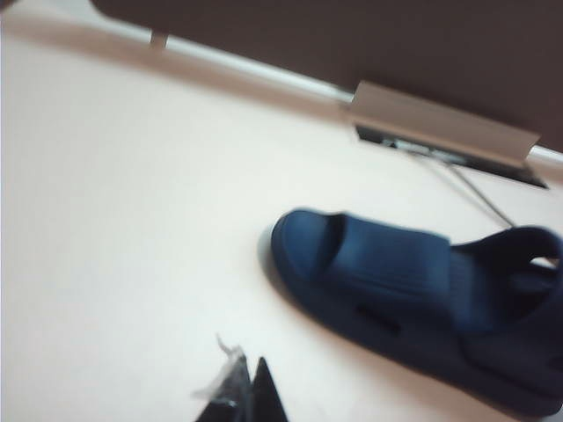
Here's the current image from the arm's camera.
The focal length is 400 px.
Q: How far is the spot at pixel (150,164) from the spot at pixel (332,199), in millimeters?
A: 206 mm
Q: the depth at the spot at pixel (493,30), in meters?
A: 0.633 m
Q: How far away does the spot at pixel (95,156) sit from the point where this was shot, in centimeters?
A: 40.5 cm
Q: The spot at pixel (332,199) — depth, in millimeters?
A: 473 mm
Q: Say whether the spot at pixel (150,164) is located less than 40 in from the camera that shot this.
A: yes
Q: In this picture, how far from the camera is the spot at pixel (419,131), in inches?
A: 28.2 in
